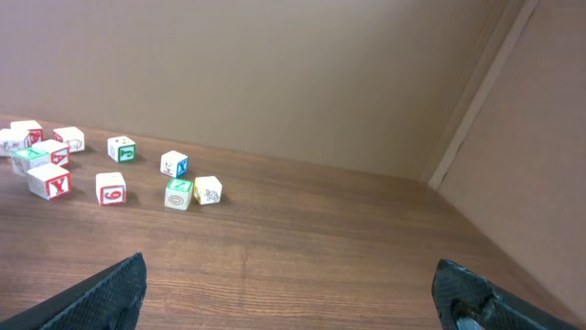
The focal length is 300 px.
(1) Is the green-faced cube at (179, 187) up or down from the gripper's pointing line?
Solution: down
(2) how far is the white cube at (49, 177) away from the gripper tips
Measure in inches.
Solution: 15.4
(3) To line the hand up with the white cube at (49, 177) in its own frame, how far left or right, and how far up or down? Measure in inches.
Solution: left by 11.5 and down by 3.6
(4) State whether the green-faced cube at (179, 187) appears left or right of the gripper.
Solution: left
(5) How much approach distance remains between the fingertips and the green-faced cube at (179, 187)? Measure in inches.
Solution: 11.1
